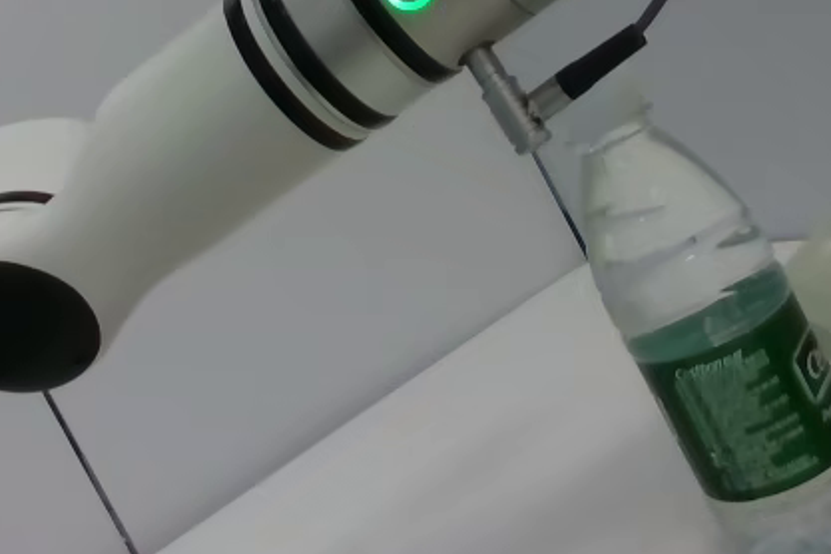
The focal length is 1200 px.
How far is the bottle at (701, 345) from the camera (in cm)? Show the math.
Actual span ≈ 5.7 cm
Endpoints: (644, 376), (794, 298)
Span in pixels = √((794 − 644)² + (376 − 298)²) = 169 px
Distance = focal length × actual span ÷ span in pixels = 1200 × 5.7 ÷ 169 = 40.5 cm
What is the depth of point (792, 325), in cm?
40.2
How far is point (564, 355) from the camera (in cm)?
75.8
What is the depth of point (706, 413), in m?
0.40
